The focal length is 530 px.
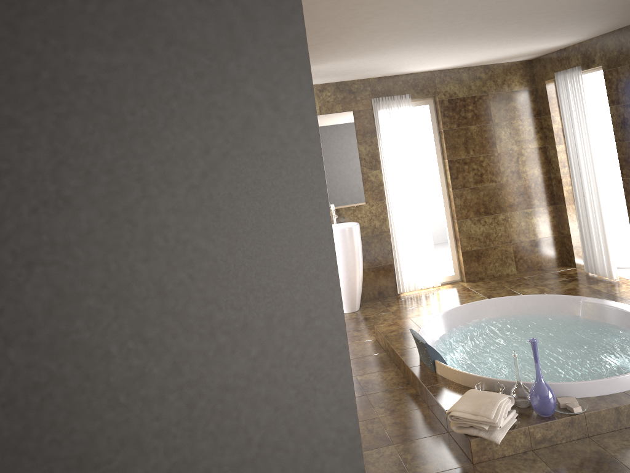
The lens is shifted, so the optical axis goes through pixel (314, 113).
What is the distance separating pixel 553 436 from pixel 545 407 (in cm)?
15

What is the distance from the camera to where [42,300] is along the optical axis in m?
2.00

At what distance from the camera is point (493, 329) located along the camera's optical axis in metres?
4.40

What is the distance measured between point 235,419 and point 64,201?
3.51ft

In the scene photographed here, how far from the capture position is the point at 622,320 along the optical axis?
13.5 feet

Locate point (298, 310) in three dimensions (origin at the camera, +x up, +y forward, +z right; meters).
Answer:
(-0.79, 2.13, -0.07)

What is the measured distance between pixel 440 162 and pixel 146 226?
189 inches

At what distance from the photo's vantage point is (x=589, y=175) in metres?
5.66

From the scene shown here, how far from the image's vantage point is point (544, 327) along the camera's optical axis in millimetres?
4289

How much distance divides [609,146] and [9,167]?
239 inches

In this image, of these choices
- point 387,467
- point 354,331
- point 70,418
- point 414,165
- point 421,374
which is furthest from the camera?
point 414,165

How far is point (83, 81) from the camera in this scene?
2.09 m

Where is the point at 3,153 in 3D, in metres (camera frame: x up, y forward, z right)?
(-0.15, 2.03, -1.19)

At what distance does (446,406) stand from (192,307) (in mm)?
1949

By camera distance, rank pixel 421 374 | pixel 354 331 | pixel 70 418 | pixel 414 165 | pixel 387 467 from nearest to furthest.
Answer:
pixel 70 418, pixel 387 467, pixel 421 374, pixel 354 331, pixel 414 165

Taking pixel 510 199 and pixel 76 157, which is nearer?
pixel 76 157

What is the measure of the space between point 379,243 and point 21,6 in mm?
4788

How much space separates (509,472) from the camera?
106 inches

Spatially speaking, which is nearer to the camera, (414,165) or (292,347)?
(292,347)

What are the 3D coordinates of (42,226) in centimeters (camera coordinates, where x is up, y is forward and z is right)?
(-43, 202, -104)

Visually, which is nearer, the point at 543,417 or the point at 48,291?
the point at 48,291

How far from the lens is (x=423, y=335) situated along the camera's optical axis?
13.8 ft

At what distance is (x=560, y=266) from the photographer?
6.29 metres
